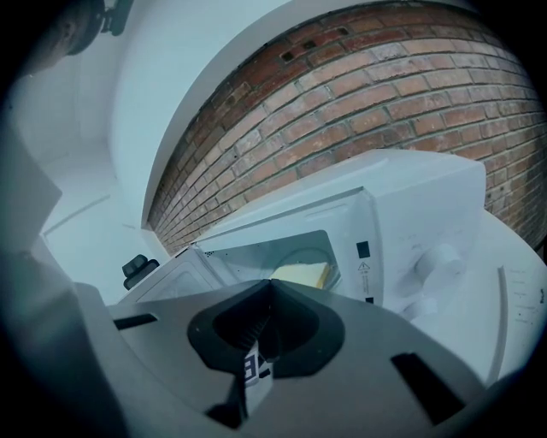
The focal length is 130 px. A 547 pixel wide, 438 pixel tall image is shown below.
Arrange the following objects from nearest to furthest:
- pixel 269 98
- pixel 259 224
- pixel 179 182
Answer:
1. pixel 259 224
2. pixel 269 98
3. pixel 179 182

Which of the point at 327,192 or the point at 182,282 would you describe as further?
the point at 182,282

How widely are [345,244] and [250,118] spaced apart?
467mm

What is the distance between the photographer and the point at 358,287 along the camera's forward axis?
5.64 inches

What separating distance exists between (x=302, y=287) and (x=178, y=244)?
1.537 meters

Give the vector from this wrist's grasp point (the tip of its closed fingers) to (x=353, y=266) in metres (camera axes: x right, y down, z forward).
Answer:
(0.100, 0.005, 0.026)

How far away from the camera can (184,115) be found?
0.357 meters

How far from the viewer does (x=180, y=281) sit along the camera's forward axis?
0.770 ft

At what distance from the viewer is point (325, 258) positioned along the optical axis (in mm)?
331

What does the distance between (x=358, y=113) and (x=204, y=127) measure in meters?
0.572

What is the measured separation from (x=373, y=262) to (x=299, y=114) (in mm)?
405

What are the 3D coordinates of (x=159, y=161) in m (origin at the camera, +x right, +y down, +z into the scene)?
(-0.606, -0.295, 0.522)

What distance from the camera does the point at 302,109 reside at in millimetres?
308

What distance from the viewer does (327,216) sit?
0.119 meters

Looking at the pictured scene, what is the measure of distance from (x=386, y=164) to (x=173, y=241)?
1.704 meters

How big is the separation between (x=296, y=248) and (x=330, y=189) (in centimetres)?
34.2

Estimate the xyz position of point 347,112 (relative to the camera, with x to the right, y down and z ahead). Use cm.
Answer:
(20.0, -28.4, 26.7)

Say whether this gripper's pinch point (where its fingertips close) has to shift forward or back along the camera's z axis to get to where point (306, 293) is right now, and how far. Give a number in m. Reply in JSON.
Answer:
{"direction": "back", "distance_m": 0.028}

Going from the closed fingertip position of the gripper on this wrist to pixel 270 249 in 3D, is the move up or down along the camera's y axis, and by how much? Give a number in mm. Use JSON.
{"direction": "down", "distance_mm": 74}

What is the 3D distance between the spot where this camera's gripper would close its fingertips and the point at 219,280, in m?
0.260

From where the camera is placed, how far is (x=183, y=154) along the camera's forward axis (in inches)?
22.68

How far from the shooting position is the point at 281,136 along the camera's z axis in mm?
368

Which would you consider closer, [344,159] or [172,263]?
[172,263]

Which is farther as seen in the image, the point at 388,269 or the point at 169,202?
the point at 169,202

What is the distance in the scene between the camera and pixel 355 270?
0.134 metres

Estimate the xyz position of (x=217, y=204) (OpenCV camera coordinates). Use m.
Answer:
(-0.286, -0.062, 0.624)

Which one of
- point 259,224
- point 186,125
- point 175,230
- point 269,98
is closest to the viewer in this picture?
point 259,224
